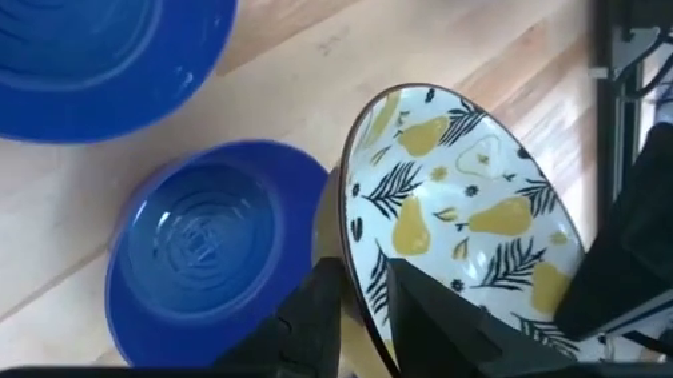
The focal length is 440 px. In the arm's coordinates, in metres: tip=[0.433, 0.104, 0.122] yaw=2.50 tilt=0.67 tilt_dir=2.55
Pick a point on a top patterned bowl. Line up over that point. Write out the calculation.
Top patterned bowl: at (446, 203)
Spot straight below the gripper: (314, 244)
Gap right in the image ≈ 0.072 m
Gap up in the image ≈ -0.006 m (measured in the arm's xy plane; from this camera angle, the point appears above the landing spot)
Image right, in the arm's axes = (cos(yaw), sin(yaw)) = (cos(2.50), sin(2.50)) = (-0.801, 0.598)
Image up, in the arm's axes = (-sin(yaw), cos(yaw)) = (-0.598, -0.801)
Move = gap right × image right + gap up × image up = 0.072 × (-0.801, 0.598) + (-0.006) × (-0.598, -0.801) = (-0.054, 0.048) m
Target = tip + move = (0.433, 0.104) + (-0.054, 0.048) = (0.379, 0.152) m
Distance to move = √((-0.054)² + 0.048²) = 0.072 m
Lined up already (within 0.02 m)? 0.072 ≥ 0.02, so no
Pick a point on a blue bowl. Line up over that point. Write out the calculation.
Blue bowl: at (58, 47)
Spot straight below the gripper: (314, 244)
Gap right in the image ≈ -0.040 m
Gap up in the image ≈ 0.054 m
Image right, in the arm's axes = (cos(yaw), sin(yaw)) = (cos(2.50), sin(2.50)) = (-0.801, 0.598)
Image up, in the arm's axes = (-sin(yaw), cos(yaw)) = (-0.598, -0.801)
Move = gap right × image right + gap up × image up = -0.040 × (-0.801, 0.598) + 0.054 × (-0.598, -0.801) = (0.000, -0.067) m
Target = tip + move = (0.433, 0.104) + (0.000, -0.067) = (0.433, 0.037) m
Distance to move = √(0.000² + (-0.067)²) = 0.067 m
Lined up already (within 0.02 m)? 0.067 ≥ 0.02, so no
